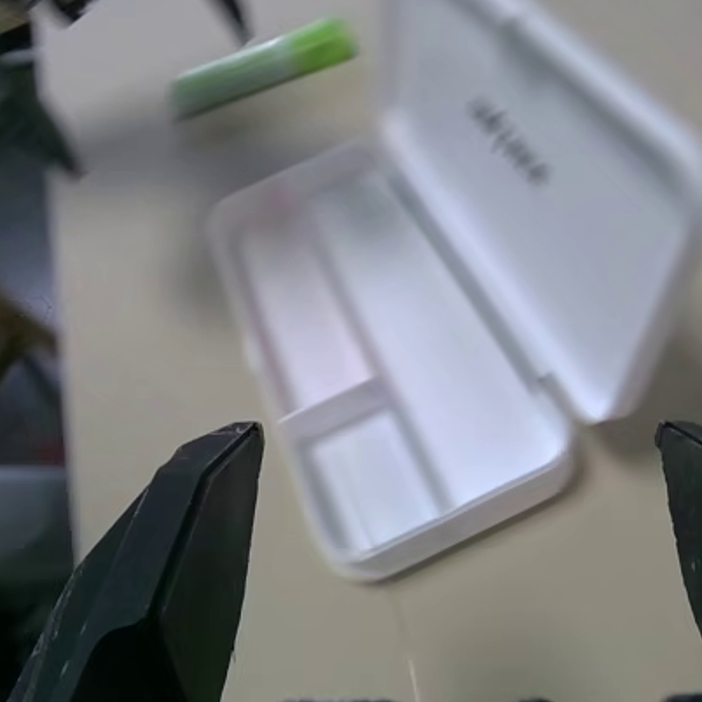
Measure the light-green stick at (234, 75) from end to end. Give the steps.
Actual span: about 11.3 cm
Edge pixels: (169, 99), (352, 34)
Span in the image = sqrt((352 - 169)^2 + (99 - 34)^2) = 194 px
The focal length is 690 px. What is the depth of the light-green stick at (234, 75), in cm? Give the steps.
Depth = focal length * actual span / span in the image = 690 * 11.3 / 194 = 40.2 cm
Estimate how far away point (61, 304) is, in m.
0.332
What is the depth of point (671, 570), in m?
0.192
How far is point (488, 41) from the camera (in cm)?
21.7
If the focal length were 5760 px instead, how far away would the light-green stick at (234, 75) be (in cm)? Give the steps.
Depth = focal length * actual span / span in the image = 5760 * 11.3 / 194 = 335.5 cm
